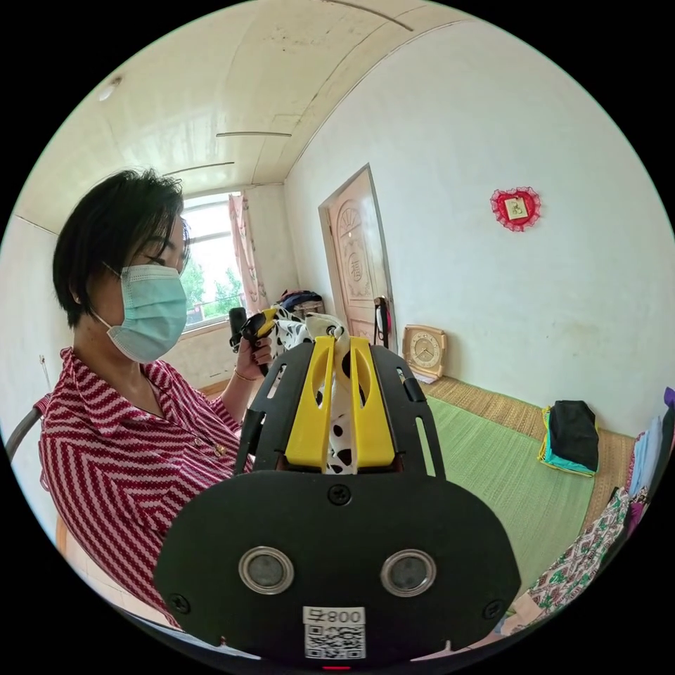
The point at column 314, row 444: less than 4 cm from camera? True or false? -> false
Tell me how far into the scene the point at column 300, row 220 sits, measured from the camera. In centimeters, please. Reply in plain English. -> Looking through the camera, the point at column 300, row 220 is about 220.3 cm away.
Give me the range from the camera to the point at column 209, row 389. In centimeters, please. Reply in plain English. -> The z-distance from the camera to the point at column 209, row 389 is 250.6 cm.
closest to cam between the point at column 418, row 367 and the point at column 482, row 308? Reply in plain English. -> For the point at column 418, row 367 versus the point at column 482, row 308, closer to the camera is the point at column 482, row 308.
